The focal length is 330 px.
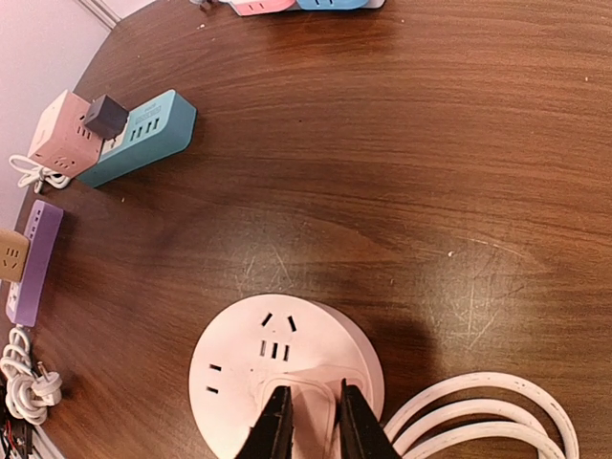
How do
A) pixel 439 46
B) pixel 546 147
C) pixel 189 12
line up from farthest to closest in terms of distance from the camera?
pixel 189 12 > pixel 439 46 > pixel 546 147

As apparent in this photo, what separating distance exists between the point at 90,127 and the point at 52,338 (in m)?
0.234

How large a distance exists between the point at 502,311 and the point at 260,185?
6.53 inches

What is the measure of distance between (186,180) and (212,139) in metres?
0.040

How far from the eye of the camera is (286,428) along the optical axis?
0.237 feet

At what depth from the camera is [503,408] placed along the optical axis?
11.8 centimetres

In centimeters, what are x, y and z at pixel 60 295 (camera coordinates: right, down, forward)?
(-27.8, 7.5, 28.1)

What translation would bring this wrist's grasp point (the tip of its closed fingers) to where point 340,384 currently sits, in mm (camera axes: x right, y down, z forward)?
(8, -3, 6)

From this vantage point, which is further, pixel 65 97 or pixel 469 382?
pixel 65 97

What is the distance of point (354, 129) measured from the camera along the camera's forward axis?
0.666 ft

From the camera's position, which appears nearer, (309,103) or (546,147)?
(546,147)

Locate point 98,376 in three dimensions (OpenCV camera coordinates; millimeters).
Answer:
(-187, 131, 223)

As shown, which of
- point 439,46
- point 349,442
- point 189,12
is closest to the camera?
point 349,442

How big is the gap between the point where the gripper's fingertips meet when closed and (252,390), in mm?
62

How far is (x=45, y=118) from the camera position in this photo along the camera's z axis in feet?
0.773

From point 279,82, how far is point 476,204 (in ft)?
0.579

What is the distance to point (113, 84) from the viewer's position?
38.8cm

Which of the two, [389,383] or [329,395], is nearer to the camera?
[329,395]

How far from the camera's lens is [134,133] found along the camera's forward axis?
25.6 centimetres

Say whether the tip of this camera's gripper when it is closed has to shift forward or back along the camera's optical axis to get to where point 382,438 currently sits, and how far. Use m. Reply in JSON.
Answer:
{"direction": "back", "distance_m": 0.030}

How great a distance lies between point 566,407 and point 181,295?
0.807ft

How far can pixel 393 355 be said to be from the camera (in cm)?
15.2

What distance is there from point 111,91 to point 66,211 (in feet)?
0.615

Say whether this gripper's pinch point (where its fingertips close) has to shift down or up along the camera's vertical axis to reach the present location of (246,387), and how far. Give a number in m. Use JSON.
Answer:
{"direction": "down", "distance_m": 0.024}

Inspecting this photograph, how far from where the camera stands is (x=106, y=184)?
29.9 cm

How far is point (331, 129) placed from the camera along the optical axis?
0.688 ft

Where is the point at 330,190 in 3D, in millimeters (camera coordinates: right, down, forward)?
(12, -22, 195)
